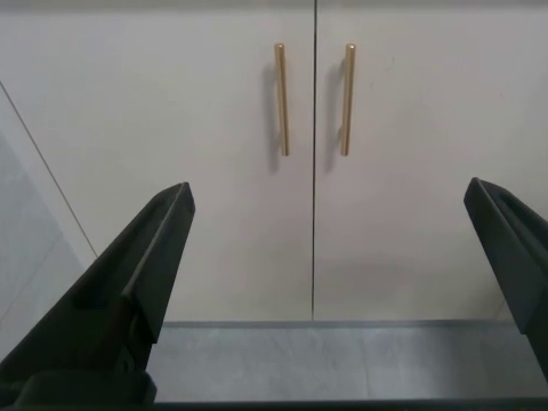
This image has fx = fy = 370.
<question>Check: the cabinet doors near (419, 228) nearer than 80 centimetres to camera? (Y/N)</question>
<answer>Y</answer>
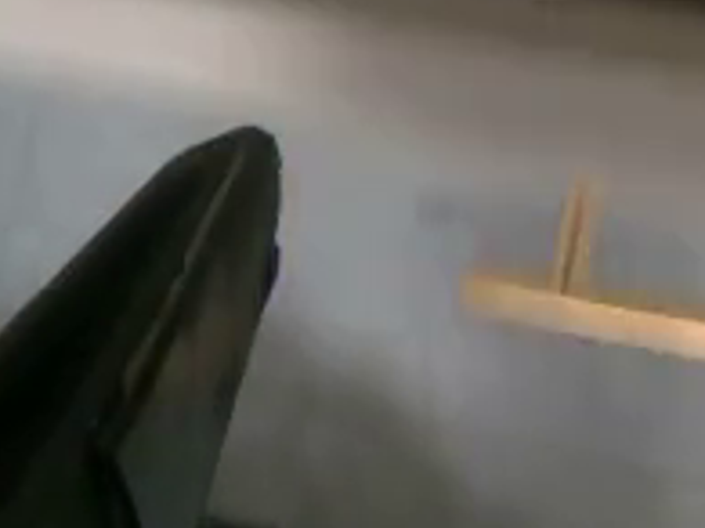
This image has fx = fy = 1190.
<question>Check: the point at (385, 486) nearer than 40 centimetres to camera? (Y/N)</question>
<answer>N</answer>
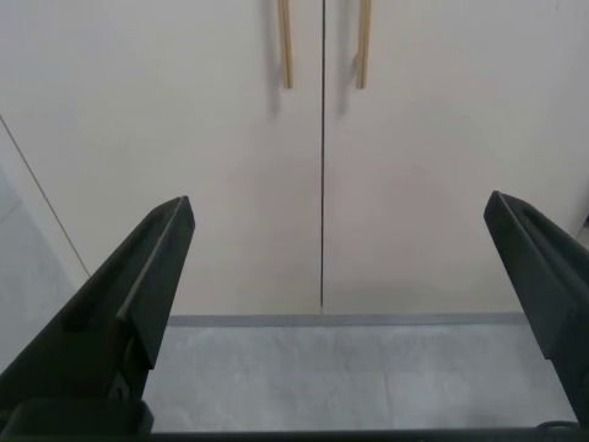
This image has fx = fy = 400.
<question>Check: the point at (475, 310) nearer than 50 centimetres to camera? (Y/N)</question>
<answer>N</answer>
